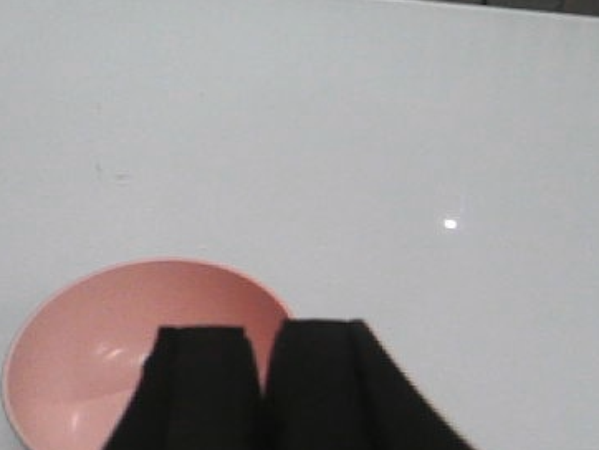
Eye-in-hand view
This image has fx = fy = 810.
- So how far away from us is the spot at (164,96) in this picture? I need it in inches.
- about 26.8 in
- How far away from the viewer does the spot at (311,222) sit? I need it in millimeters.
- about 546 mm
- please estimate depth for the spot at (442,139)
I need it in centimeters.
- about 63.2 cm
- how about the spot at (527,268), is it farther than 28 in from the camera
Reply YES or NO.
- NO
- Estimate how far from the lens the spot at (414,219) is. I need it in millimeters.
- about 552 mm
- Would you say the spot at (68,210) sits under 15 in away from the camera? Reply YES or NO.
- NO
